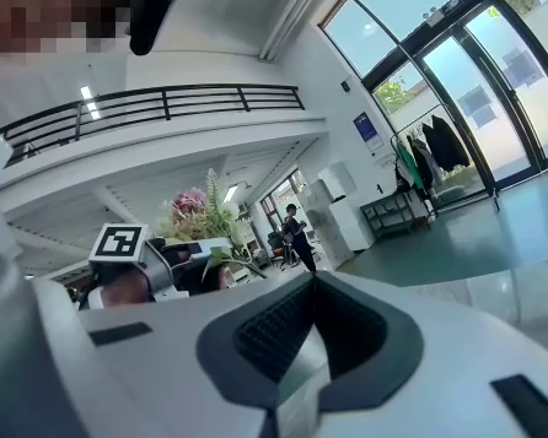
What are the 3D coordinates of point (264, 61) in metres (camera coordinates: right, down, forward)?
(-0.417, -3.827, 3.654)

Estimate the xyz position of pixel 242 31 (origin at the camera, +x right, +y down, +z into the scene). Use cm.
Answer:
(-106.4, -452.3, 325.7)

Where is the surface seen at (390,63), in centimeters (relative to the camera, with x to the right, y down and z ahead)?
(184.7, -257.7, 200.0)

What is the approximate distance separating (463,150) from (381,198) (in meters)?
1.511

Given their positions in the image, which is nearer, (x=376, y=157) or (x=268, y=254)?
(x=376, y=157)

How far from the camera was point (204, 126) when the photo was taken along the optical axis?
7.643 ft

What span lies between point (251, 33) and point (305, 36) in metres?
1.546

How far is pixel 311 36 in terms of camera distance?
107.41 inches

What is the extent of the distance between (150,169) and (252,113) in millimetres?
1709

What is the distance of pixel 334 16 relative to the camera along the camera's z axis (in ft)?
7.616

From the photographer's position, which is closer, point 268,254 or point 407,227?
point 407,227

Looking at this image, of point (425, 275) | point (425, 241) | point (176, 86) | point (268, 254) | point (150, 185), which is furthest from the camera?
point (268, 254)

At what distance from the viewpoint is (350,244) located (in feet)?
11.478

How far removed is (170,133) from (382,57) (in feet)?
11.809

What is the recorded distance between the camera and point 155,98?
2361 millimetres

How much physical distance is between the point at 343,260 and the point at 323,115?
3189 millimetres

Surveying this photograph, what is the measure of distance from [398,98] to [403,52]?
819 mm

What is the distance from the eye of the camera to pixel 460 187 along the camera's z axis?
2027mm

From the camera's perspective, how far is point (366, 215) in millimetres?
3222

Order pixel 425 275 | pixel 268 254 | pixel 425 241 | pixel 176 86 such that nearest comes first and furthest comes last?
1. pixel 425 275
2. pixel 425 241
3. pixel 176 86
4. pixel 268 254

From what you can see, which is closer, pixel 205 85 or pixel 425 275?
pixel 425 275

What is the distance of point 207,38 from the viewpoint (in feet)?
9.457

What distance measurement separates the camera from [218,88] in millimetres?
2847
